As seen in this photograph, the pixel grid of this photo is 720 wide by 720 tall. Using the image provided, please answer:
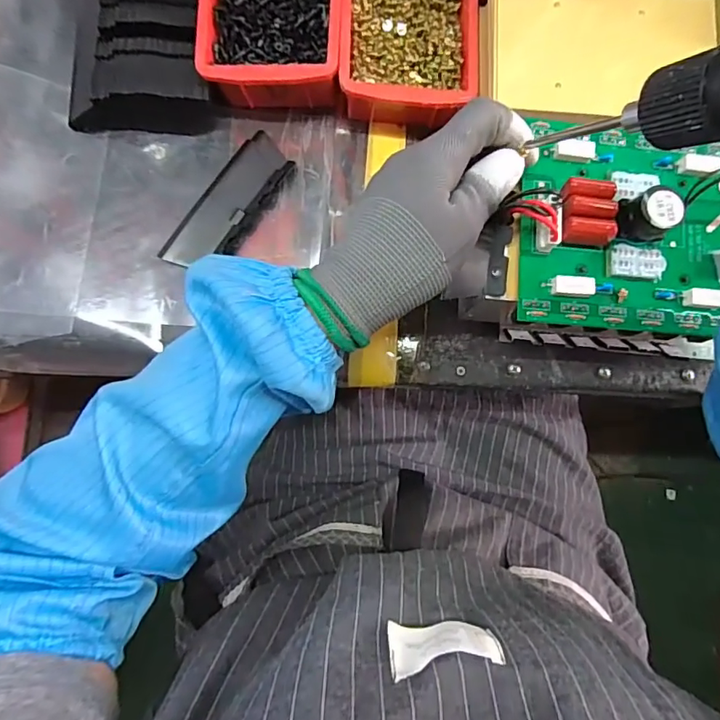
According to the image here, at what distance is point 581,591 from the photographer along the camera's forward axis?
0.42 m

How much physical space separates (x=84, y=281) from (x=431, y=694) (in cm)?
34.0

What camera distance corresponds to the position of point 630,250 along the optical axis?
27.3 cm

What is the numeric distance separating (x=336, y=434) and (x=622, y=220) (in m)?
0.34

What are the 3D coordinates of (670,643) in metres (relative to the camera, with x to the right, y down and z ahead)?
(0.681, 0.613, 1.085)

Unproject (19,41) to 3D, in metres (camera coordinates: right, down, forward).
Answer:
(-0.252, -0.239, 0.373)

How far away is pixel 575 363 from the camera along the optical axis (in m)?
0.37

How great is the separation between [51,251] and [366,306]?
0.871 feet

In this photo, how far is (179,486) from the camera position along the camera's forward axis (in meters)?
0.27

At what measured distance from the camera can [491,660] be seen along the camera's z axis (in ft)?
0.75

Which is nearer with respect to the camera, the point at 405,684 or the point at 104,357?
the point at 405,684

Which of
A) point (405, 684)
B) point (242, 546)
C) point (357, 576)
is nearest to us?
point (405, 684)

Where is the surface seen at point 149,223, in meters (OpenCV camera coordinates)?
(-0.156, -0.104, 0.376)

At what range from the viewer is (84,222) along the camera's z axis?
376mm

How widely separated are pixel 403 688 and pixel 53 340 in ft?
1.04

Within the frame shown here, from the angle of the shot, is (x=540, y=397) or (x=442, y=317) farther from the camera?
(x=540, y=397)

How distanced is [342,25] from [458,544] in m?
0.39

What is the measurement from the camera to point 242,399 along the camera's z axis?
252mm

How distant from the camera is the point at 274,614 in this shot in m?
0.33

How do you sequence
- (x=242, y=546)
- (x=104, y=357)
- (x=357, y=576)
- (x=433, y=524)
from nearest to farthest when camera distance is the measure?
1. (x=357, y=576)
2. (x=104, y=357)
3. (x=433, y=524)
4. (x=242, y=546)

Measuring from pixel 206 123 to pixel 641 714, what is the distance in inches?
17.21

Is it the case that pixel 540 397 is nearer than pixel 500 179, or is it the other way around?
pixel 500 179

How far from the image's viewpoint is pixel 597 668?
227 millimetres
